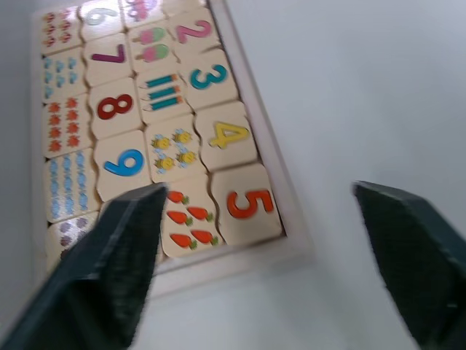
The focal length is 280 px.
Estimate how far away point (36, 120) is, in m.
0.163
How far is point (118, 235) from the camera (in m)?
0.063
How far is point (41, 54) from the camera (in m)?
0.179
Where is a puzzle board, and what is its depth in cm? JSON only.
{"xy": [146, 94], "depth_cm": 15.8}
